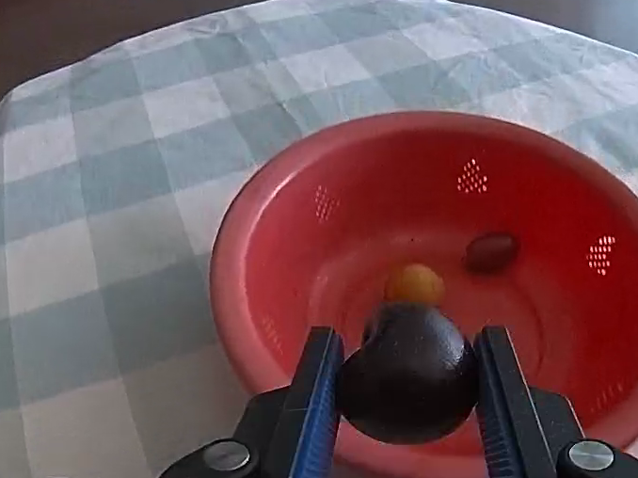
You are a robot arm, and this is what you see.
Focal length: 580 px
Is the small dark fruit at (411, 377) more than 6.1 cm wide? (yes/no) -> No.
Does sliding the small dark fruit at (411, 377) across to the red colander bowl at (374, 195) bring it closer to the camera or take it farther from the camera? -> farther
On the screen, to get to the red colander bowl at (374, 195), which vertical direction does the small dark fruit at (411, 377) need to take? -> up
